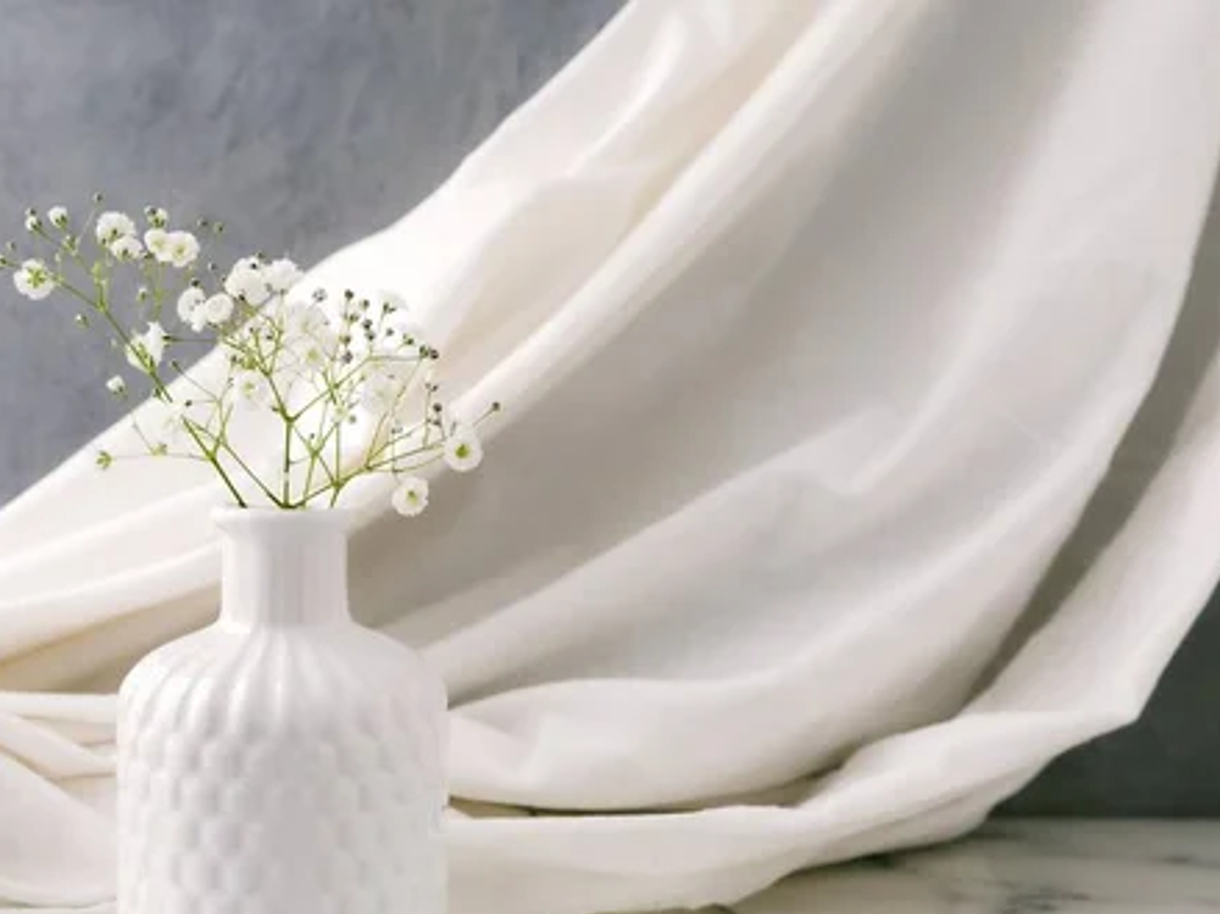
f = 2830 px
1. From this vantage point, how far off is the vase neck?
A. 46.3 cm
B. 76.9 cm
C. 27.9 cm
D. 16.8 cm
B.
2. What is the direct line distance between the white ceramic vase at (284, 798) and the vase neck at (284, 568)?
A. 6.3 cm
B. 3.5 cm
A.
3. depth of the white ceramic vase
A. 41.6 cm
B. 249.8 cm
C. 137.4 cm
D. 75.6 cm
D.
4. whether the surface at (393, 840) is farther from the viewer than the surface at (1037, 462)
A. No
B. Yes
A.
